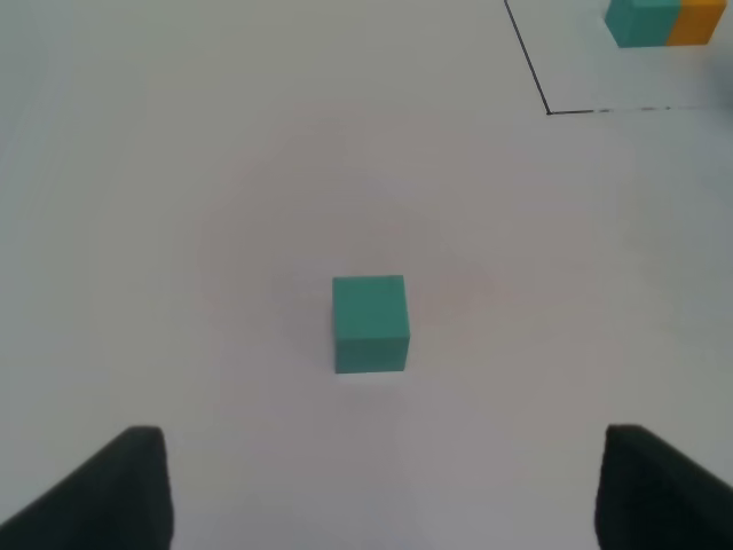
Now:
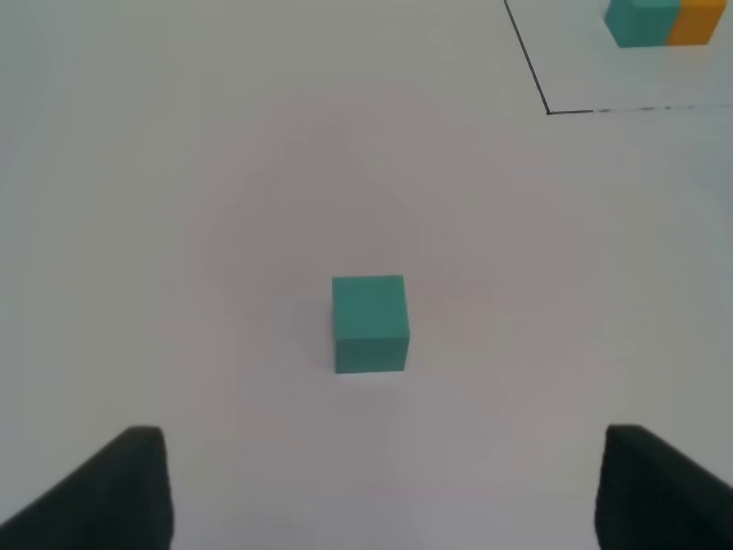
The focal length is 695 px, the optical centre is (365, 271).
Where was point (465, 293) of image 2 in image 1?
[465, 293]
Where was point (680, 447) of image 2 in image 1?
[681, 448]
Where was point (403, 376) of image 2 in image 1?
[405, 376]
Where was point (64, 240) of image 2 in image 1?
[63, 238]
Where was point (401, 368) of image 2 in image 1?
[402, 368]
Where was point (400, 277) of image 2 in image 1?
[400, 277]
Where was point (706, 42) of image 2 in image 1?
[705, 43]
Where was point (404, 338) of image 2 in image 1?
[405, 338]
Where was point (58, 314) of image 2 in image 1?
[58, 313]
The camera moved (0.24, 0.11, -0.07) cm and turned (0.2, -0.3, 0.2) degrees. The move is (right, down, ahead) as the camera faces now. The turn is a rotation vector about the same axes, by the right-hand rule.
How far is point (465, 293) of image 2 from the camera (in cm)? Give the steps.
Same point in image 1: (465, 293)
Lens distortion: small
Corrected for the turn = (465, 293) rotated by (-0.2, 0.3, -0.2) degrees = (469, 295)
Parallax in x = 469 − 465 = 4 px, too small to triangulate
Estimated depth ≈ 38.8 cm
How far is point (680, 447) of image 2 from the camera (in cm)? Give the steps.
Same point in image 1: (681, 448)
Lens distortion: small
Corrected for the turn = (681, 448) rotated by (-0.2, 0.3, -0.2) degrees = (686, 450)
Parallax in x = 686 − 680 = 6 px, too small to triangulate
Estimated depth ≈ 33.6 cm
